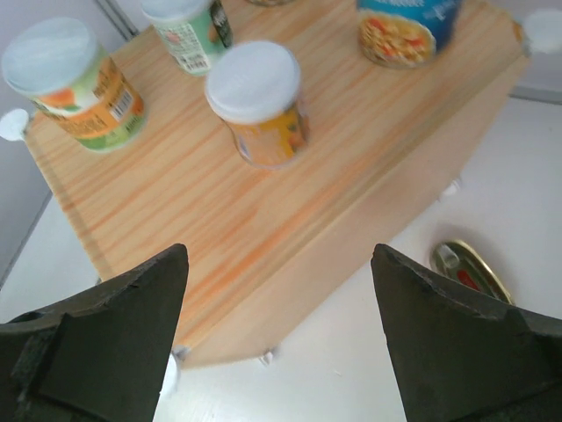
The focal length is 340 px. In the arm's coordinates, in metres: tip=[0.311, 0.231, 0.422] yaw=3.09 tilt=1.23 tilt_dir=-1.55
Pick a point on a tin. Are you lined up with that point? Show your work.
Tin: pixel (402, 32)
Spot straight below the gripper: (331, 306)
Offset right in the picture ≈ 0.083 m
Offset up in the picture ≈ 0.181 m
Picture right, in the arm's axes = (cos(yaw), sin(yaw)) = (cos(3.09), sin(3.09)) = (-0.999, 0.052)
Picture up, in the arm's axes = (-sin(yaw), cos(yaw)) = (-0.052, -0.999)
Move = offset right × picture right + offset up × picture up = 0.083 × (-0.999, 0.052) + 0.181 × (-0.052, -0.999) = (-0.092, -0.177) m
Goal = tip + move = (0.311, 0.231) + (-0.092, -0.177) = (0.219, 0.054) m
Distance to move = √((-0.092)² + (-0.177)²) = 0.199 m
Lined up (within 0.02 m)? 0.199 ≥ 0.02, so no
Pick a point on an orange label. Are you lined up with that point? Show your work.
Orange label: pixel (268, 144)
Spot straight below the gripper: (331, 306)
Offset right in the picture ≈ -0.023 m
Offset up in the picture ≈ 0.095 m
Picture right, in the arm's axes = (cos(yaw), sin(yaw)) = (cos(3.09), sin(3.09)) = (-0.999, 0.052)
Picture up, in the arm's axes = (-sin(yaw), cos(yaw)) = (-0.052, -0.999)
Move = offset right × picture right + offset up × picture up = -0.023 × (-0.999, 0.052) + 0.095 × (-0.052, -0.999) = (0.018, -0.096) m
Goal = tip + move = (0.311, 0.231) + (0.018, -0.096) = (0.329, 0.135) m
Distance to move = √(0.018² + (-0.096)²) = 0.098 m
Lined up (within 0.02 m)? 0.098 ≥ 0.02, so no
